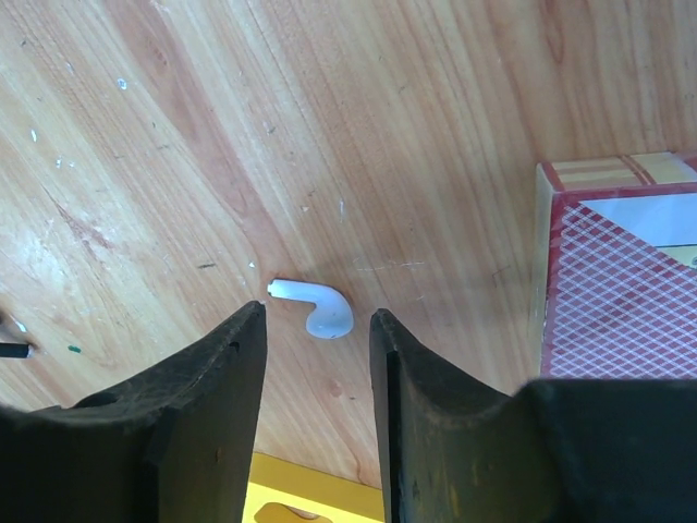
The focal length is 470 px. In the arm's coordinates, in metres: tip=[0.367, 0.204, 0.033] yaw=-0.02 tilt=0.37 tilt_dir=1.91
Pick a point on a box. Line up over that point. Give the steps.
Box: at (662, 272)
Where the gripper would land: (325, 286)
Offset right in the picture ≈ 0.091 m
Offset up in the picture ≈ 0.028 m
Picture right, in the arm's axes = (cos(yaw), sin(yaw)) = (cos(-0.02), sin(-0.02)) = (1.000, -0.020)
Picture up, in the arm's axes = (-sin(yaw), cos(yaw)) = (0.020, 1.000)
Move = offset right · picture right + offset up · picture up = 0.091 · (1.000, -0.020) + 0.028 · (0.020, 1.000) = (0.092, 0.026) m
Target = tip + move = (0.367, 0.204) + (0.092, 0.026) = (0.459, 0.230) m
Distance to move = √(0.092² + 0.026²) = 0.096 m
Lined up before the move (within 0.02 m)? 0.096 ≥ 0.02, so no
